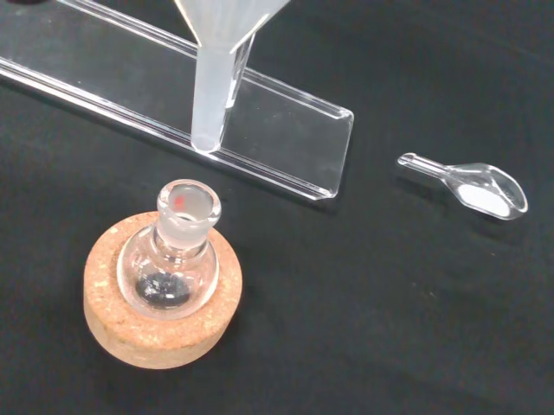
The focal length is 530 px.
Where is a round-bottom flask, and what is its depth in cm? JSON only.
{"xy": [168, 264], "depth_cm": 24.5}
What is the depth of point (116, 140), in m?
0.339
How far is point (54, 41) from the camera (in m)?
0.368
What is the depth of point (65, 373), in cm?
25.1
